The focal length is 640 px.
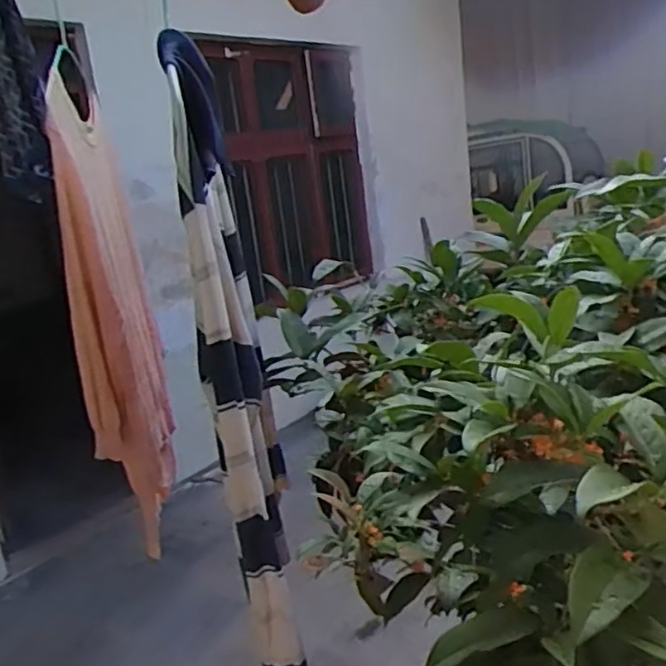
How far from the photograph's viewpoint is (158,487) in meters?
0.978

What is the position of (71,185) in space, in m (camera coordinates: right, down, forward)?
(-0.314, -0.178, 0.773)

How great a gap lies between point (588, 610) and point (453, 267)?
2.381 feet

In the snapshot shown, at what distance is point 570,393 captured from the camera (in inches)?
16.51

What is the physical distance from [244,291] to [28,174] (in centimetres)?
36.6

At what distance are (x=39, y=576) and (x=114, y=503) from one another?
0.390m

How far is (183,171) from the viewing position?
576mm

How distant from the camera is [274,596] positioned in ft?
2.178

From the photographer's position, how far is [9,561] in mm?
2490

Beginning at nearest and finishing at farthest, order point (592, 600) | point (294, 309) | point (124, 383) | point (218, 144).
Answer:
point (592, 600) < point (218, 144) < point (124, 383) < point (294, 309)

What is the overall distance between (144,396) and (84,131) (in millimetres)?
380

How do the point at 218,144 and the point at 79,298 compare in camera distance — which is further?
the point at 79,298

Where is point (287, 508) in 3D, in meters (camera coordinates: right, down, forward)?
(-0.076, 0.294, 1.077)

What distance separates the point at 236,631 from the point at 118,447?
46.40 inches

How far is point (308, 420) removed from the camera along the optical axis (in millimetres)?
1055

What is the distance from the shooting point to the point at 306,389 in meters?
1.028

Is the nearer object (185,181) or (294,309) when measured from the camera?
(185,181)

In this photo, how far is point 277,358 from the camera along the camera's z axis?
40.37 inches

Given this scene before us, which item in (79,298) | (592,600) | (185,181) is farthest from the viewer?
(79,298)

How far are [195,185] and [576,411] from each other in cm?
36.6

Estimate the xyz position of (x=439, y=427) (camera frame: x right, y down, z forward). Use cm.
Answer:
(7.8, 6.9, 46.8)

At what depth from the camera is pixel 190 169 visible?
583mm

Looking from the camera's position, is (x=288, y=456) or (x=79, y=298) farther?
(x=288, y=456)
